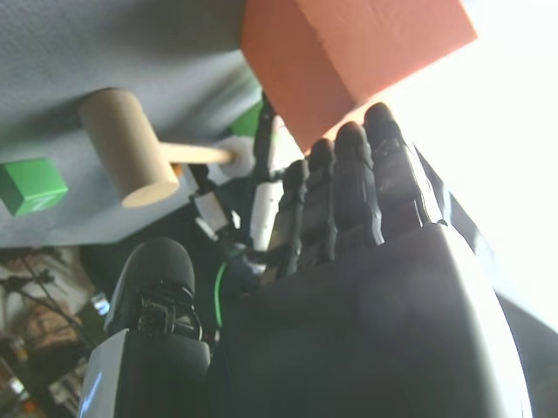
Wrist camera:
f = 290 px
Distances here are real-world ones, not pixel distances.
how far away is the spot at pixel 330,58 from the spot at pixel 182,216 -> 28.8 inches
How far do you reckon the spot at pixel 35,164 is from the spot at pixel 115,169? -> 3.4 inches
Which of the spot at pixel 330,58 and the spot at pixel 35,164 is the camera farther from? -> the spot at pixel 35,164
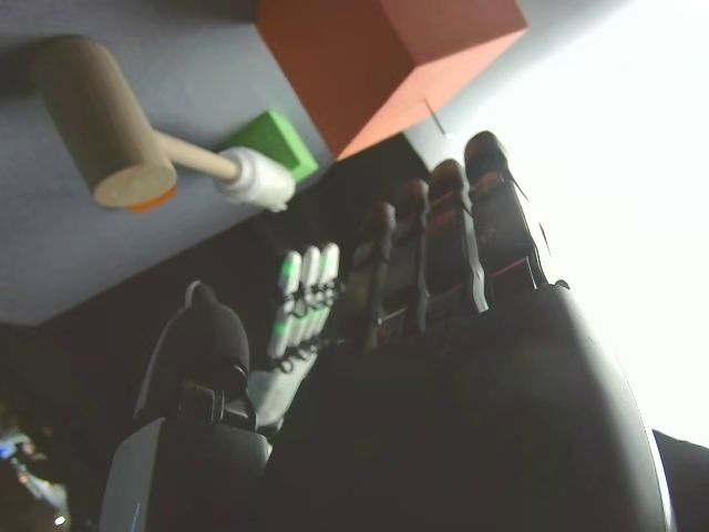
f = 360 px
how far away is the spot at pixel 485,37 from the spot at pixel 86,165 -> 8.5 inches
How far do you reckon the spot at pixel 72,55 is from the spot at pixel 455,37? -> 7.5 inches
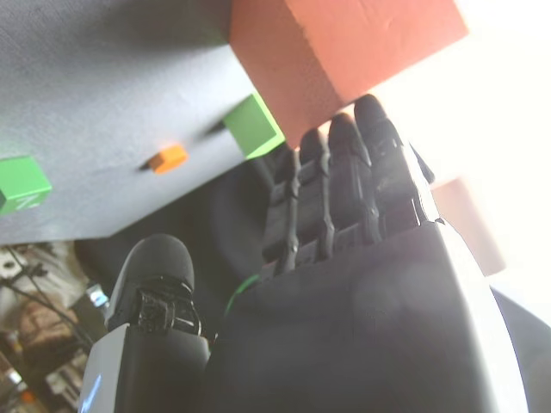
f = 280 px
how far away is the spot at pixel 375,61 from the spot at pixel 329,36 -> 1.1 inches
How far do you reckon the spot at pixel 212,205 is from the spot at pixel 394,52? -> 29.1 inches
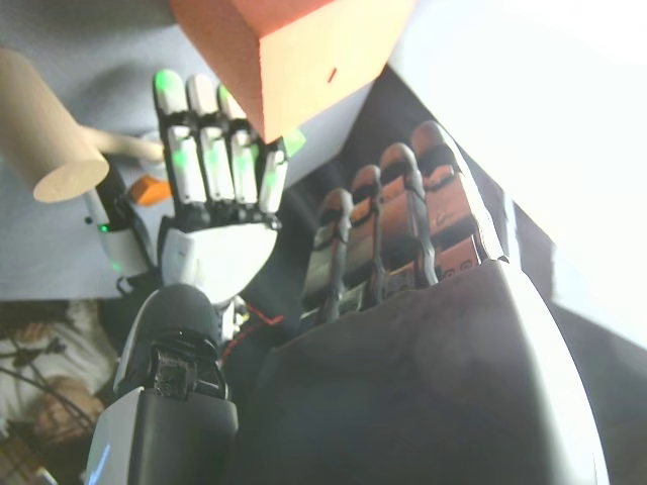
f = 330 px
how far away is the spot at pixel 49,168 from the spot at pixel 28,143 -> 0.7 inches
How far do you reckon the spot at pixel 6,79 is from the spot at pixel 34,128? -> 1.3 inches
